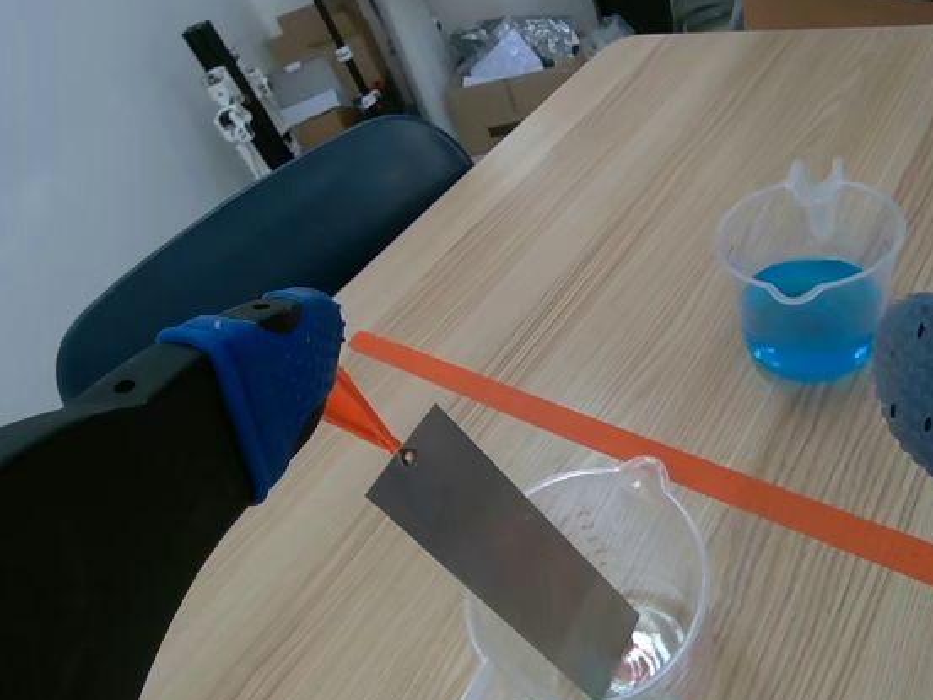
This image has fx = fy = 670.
### A graduated filter darkens the photo progressively toward its top edge. Which of the strip or the jug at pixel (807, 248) gets darkened more?
[a] the strip
[b] the jug
b

### Which of the strip or the jug has the larger y coordinate if y increases upward in the image?
[a] the strip
[b] the jug
b

